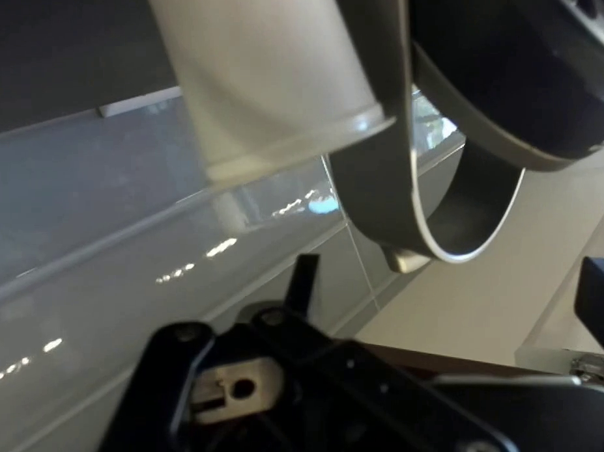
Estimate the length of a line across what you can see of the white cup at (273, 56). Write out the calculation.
True size ≈ 3.9 cm
Opposite edges: (181, 88), (347, 32)
Size in pixels = sqrt((347 - 181)^2 + (88 - 32)^2) = 175 px
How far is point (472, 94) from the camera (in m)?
0.133
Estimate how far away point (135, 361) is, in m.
0.390
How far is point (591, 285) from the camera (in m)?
0.150
